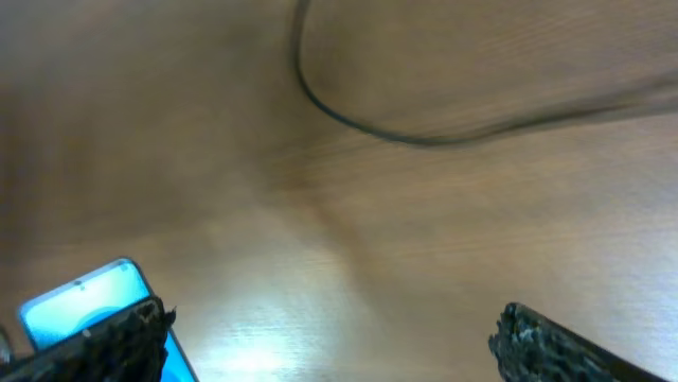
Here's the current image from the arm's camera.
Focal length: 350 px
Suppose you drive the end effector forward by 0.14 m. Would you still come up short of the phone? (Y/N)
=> N
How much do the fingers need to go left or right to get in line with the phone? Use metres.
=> left: 0.189 m
